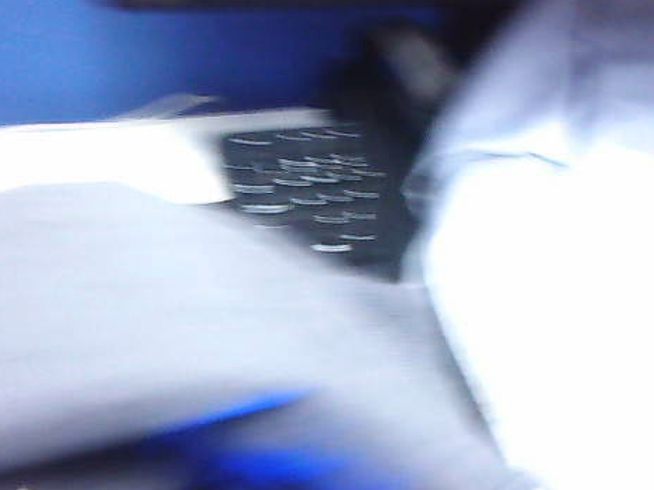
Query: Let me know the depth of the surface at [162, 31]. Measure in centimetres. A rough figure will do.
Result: around 47 centimetres
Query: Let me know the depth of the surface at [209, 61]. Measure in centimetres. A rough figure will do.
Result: around 50 centimetres
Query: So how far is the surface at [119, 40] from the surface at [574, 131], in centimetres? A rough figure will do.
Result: around 32 centimetres
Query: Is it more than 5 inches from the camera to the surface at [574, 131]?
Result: yes
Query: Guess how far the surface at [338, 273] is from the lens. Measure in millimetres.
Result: around 365 millimetres
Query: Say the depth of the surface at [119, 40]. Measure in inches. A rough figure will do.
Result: around 18 inches
